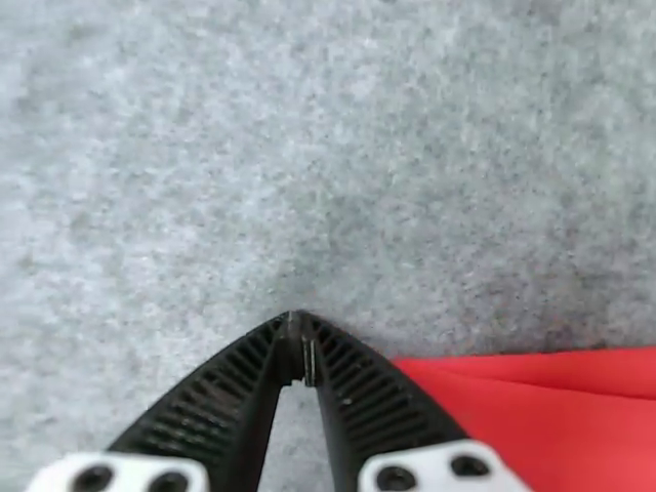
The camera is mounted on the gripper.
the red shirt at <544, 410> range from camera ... 12.1 cm
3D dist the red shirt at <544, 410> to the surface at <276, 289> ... 7.6 cm
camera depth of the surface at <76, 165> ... 11.1 cm
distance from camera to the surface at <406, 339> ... 12.2 cm
